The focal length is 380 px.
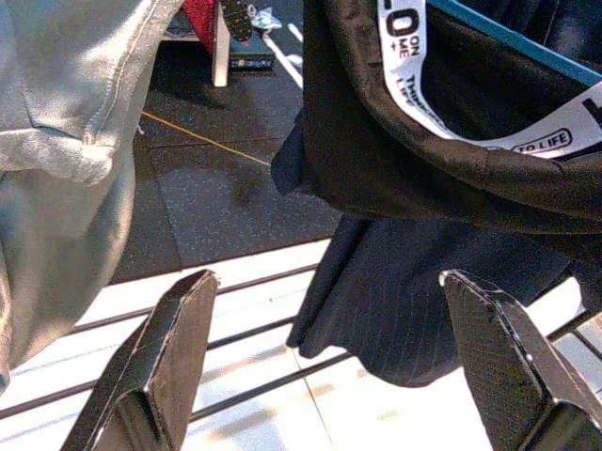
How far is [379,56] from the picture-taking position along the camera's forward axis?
10.25 inches

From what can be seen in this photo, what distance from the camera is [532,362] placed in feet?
0.232

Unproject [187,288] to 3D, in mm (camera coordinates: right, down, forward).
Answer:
(-27, 15, 91)

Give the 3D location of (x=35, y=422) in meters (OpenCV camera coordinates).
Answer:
(-0.476, 0.350, 0.682)

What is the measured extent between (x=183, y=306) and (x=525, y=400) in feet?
0.229

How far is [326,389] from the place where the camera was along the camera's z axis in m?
0.875

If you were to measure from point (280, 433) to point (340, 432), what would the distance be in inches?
5.18

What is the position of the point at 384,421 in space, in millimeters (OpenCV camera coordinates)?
(182, 441, 859)

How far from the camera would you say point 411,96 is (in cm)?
26.5

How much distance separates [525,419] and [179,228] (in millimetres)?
1016

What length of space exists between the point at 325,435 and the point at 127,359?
2.813 feet

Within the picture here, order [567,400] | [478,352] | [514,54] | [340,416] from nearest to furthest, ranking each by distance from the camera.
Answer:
[567,400] → [478,352] → [514,54] → [340,416]

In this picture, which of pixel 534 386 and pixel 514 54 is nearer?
pixel 534 386

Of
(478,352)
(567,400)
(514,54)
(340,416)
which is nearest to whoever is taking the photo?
(567,400)

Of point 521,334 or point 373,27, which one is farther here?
point 373,27

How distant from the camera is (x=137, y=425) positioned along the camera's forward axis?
69mm

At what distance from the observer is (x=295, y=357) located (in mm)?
893

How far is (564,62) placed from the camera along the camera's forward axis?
202 millimetres

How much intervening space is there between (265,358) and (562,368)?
0.864 meters

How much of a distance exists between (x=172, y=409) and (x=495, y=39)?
0.248 metres

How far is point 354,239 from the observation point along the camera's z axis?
0.503 m

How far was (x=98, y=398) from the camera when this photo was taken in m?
0.066

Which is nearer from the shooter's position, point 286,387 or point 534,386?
point 534,386
